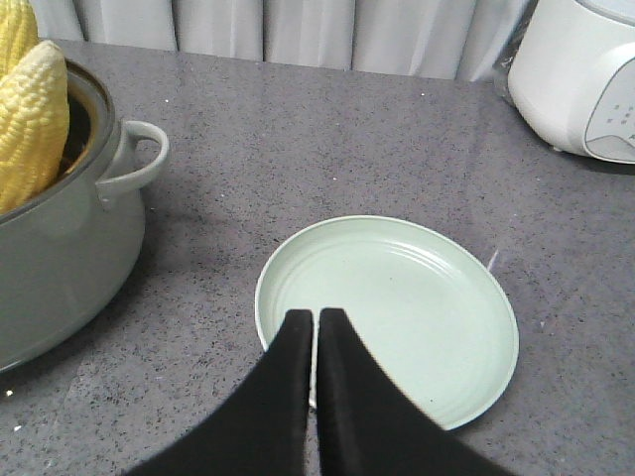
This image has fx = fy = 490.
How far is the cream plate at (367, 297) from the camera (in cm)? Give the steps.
Physical size ≈ 19.6 cm
Edge pixels: (272, 255), (515, 363)
Size in the image = √((515 − 272)² + (363 − 255)²) = 266 px
Distance = focal length × physical size ÷ size in the image = 490 × 19.6 ÷ 266 = 36.1 cm
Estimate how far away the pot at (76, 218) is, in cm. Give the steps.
Physical size ≈ 17.2 cm
Edge pixels: (11, 367), (119, 122)
Size in the image = √((119 − 11)² + (367 − 122)²) = 268 px
Distance = focal length × physical size ÷ size in the image = 490 × 17.2 ÷ 268 = 31.4 cm
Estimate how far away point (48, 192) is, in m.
0.274
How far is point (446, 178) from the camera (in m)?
0.542
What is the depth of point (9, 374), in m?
0.336
